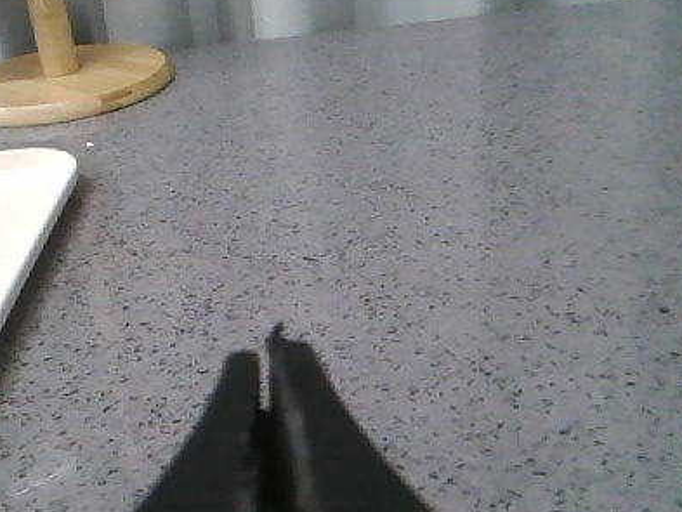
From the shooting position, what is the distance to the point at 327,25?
2.149 feet

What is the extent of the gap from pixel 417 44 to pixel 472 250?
30.2 centimetres

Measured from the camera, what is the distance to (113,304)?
0.318 meters

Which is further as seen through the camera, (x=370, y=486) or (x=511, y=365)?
(x=511, y=365)

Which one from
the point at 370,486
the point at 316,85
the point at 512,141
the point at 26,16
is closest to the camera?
the point at 370,486

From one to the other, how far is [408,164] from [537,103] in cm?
10.4

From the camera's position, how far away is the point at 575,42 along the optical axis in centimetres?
57.9

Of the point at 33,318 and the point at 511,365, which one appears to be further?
the point at 33,318

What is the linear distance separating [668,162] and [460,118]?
109mm

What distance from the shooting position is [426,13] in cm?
65.9

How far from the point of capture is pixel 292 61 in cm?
58.5

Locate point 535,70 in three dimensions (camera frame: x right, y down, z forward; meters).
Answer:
(0.119, -0.114, 0.531)

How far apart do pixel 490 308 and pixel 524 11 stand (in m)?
0.419

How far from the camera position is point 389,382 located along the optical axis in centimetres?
27.0

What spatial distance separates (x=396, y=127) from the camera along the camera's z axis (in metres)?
0.460

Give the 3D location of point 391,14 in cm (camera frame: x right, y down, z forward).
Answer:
(4.0, -18.8, 65.9)

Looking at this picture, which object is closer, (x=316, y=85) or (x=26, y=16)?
(x=316, y=85)

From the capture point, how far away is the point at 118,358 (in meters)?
0.288

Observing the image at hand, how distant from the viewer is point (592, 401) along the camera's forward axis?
26.0cm

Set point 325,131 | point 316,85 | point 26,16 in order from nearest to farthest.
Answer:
point 325,131 → point 316,85 → point 26,16

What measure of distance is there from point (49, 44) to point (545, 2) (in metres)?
0.378

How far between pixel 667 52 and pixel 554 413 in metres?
0.360

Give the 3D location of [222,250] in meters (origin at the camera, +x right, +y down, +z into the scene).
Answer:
(-0.049, -0.002, 0.350)
